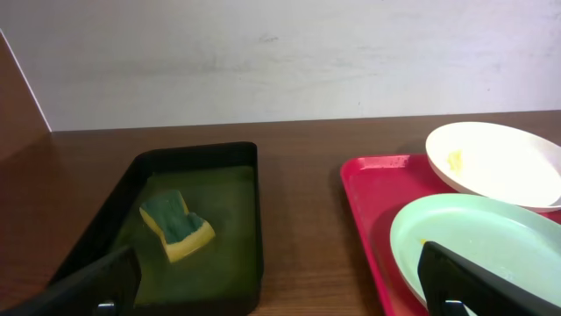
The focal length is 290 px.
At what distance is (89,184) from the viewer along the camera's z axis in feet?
1.489

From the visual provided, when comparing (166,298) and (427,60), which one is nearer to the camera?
(166,298)

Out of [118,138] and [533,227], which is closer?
[533,227]

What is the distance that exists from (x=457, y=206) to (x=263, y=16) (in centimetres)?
44.8

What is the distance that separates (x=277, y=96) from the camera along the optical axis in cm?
60.5

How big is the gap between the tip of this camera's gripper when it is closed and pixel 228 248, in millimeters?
239

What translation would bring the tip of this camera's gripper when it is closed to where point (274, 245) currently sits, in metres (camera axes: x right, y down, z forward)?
(-0.006, 0.065, 0.230)

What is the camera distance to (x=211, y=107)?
62.1 centimetres

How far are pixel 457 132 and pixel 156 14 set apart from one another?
0.572m

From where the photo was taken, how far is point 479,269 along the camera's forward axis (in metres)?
0.072

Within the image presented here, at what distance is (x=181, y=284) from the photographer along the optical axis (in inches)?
11.06

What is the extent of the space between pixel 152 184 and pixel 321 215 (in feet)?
0.848

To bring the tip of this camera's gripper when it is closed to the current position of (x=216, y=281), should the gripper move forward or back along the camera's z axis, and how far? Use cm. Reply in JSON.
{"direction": "forward", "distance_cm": 18.8}

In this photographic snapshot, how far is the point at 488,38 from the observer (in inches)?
21.14

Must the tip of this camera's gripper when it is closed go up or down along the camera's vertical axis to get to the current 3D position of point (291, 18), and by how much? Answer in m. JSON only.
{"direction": "up", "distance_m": 0.295}

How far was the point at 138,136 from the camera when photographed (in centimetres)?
60.4

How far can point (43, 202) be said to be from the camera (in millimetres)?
419

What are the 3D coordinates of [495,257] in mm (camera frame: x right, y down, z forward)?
(219, 100, 287)

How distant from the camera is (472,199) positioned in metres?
0.339

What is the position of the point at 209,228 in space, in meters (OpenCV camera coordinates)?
(-0.080, 0.079, 0.322)

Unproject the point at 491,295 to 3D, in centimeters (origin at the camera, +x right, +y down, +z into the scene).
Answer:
(4.8, 3.1, 6.4)

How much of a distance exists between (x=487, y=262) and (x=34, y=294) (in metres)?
0.456

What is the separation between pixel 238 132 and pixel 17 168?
0.407 metres

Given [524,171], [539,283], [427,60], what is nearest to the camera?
[539,283]

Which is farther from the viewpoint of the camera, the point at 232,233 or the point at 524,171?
the point at 524,171

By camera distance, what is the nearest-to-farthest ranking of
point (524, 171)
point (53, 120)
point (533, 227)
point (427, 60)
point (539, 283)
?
1. point (539, 283)
2. point (533, 227)
3. point (524, 171)
4. point (427, 60)
5. point (53, 120)

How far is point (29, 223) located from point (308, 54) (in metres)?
0.522
